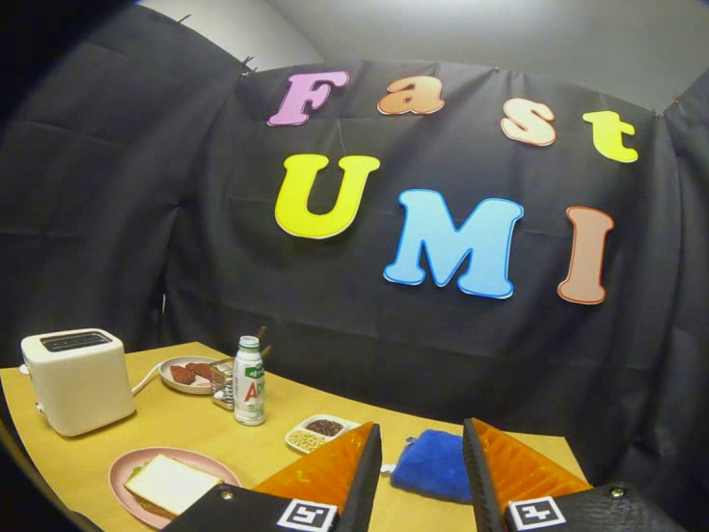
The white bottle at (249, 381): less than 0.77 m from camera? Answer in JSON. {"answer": true}
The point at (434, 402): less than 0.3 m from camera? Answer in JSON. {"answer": false}
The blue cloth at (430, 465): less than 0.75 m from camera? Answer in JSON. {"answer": true}
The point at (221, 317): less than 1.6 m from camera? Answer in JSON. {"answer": true}
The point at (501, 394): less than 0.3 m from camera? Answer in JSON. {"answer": false}
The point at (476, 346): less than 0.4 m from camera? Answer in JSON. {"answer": false}
